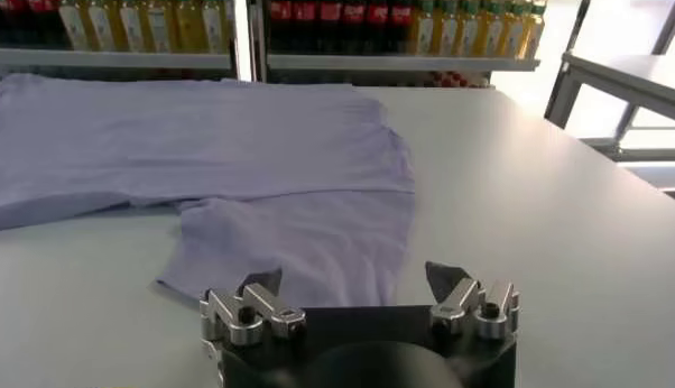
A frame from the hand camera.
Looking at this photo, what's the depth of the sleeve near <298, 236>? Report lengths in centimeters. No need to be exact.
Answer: About 29cm
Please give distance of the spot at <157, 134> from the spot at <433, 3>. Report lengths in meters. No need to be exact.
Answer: About 0.97m
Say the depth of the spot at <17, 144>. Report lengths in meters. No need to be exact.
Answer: About 0.41m
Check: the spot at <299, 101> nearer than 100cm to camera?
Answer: Yep
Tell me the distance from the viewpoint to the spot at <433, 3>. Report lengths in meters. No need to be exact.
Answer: About 1.10m
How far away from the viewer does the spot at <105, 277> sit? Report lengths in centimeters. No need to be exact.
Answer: About 26cm
